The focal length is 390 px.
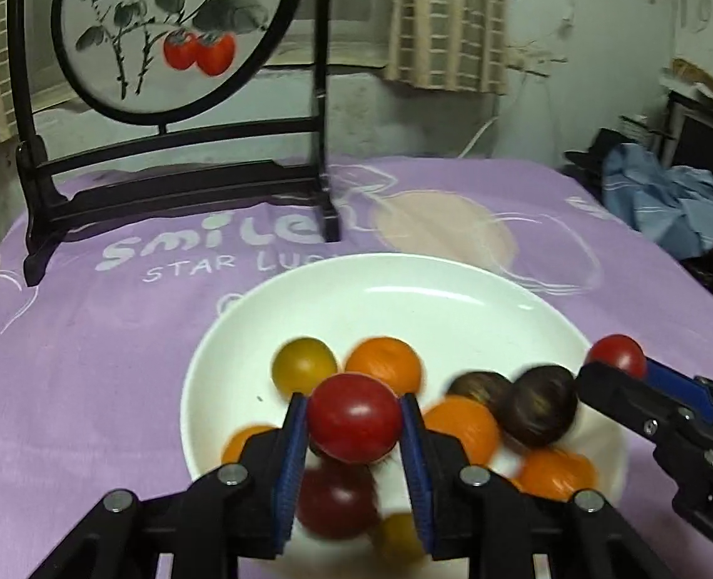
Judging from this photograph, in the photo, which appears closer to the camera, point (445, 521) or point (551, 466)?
point (445, 521)

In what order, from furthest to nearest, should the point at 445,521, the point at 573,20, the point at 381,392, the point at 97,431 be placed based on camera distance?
the point at 573,20
the point at 97,431
the point at 381,392
the point at 445,521

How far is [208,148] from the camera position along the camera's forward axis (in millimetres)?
916

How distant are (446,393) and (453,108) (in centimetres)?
102.5

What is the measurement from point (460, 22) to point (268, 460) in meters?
0.943

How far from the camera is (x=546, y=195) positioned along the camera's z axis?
48.5cm

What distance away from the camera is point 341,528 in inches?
5.33

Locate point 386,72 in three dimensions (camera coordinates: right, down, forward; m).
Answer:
(0.074, -0.534, 0.834)

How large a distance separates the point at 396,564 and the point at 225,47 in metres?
0.396

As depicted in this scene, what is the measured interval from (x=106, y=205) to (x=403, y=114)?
33.80 inches

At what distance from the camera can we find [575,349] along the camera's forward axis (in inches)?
8.93

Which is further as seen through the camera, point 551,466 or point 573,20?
point 573,20

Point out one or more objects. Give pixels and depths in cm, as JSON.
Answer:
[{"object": "round painted screen", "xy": [176, 14], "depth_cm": 26.5}, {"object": "red tomato", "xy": [354, 417], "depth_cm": 10.7}, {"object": "white plate", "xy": [395, 289], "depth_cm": 29.1}]

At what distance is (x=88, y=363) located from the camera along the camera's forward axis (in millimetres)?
222

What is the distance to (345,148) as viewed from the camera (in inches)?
40.28

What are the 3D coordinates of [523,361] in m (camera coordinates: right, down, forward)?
(0.117, 0.050, 0.247)

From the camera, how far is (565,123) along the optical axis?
1.107 m

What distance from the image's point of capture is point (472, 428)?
6.39 inches
